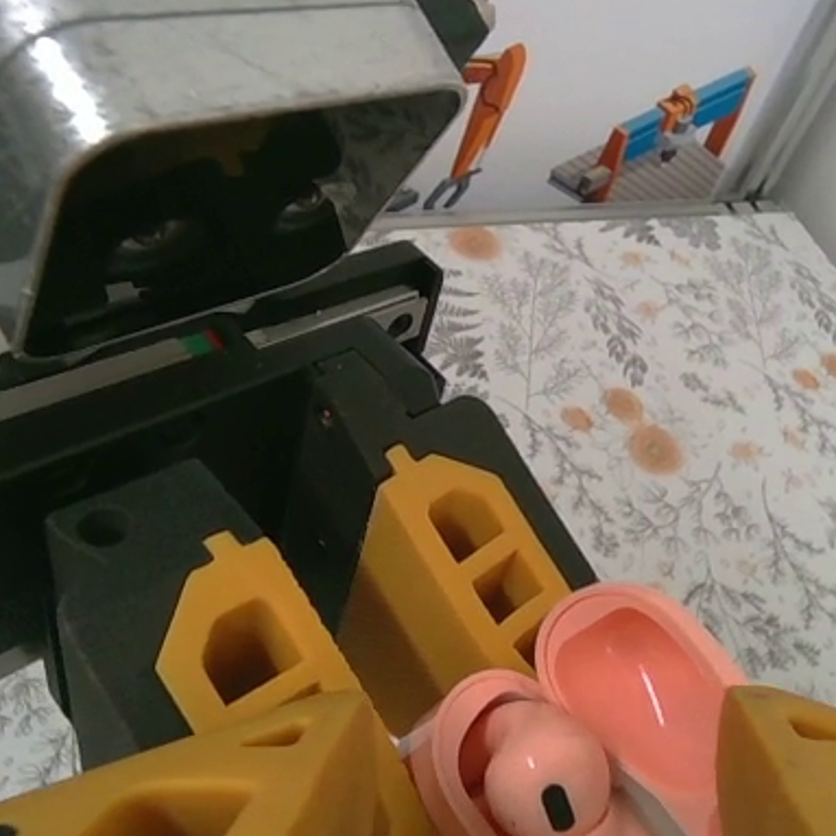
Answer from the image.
so is the pink case seen at 629,662 more than 4.4 cm from the fingertips in a straight line or what? Yes or no? Answer: no
Hey, how would you shift the earbud seen at 546,782 so it ends up where the pink case seen at 629,662 is? Use the camera's left/right, up/down and forward/back. Answer: right by 1.1 cm, up by 1.1 cm, forward by 1.1 cm
